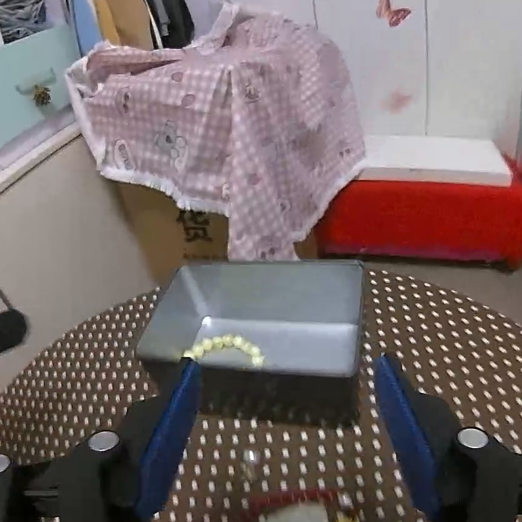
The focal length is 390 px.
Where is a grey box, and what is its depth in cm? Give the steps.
Pixel: (298, 310)
Edges: (246, 417), (251, 262)
Span in pixels = sqrt((251 - 246)^2 + (417 - 262)^2) = 155 px
True span ≈ 11.2 cm
Depth = focal length * true span / span in pixels = 390 * 11.2 / 155 = 28.2 cm
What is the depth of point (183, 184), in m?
0.80
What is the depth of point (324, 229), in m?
1.34
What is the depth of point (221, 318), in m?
0.33
